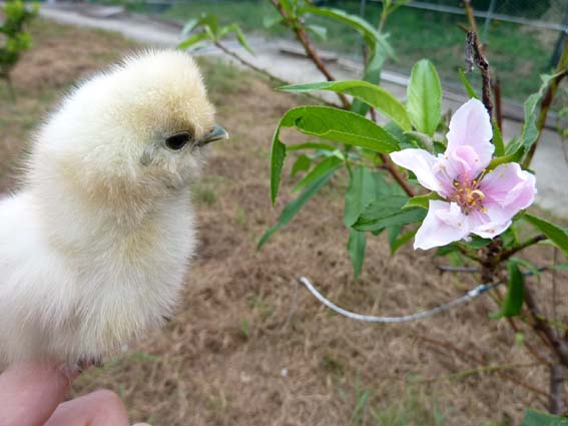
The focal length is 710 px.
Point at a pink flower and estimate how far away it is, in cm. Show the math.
Pixel: (467, 181)
Edges: (467, 236), (471, 99)
Size in the image = √((471 − 467)² + (236 − 99)²) = 137 px
Real size ≈ 3.8 cm
Depth = focal length × real size / size in the image = 710 × 3.8 / 137 = 19.7 cm
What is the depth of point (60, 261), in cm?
26.6
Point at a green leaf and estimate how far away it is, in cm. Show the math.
Pixel: (363, 95)
Edges: (279, 87), (406, 111)
Size in the image = √((406 − 279)² + (111 − 87)²) = 129 px
Real size ≈ 4.1 cm
Depth = focal length × real size / size in the image = 710 × 4.1 / 129 = 22.6 cm
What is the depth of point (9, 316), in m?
0.273
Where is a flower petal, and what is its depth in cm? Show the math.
Pixel: (472, 131)
Edges: (465, 103), (481, 169)
Size in the image = √((481 − 465)² + (169 − 103)²) = 68 px
Real size ≈ 1.9 cm
Depth = focal length × real size / size in the image = 710 × 1.9 / 68 = 19.8 cm
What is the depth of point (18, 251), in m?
0.272
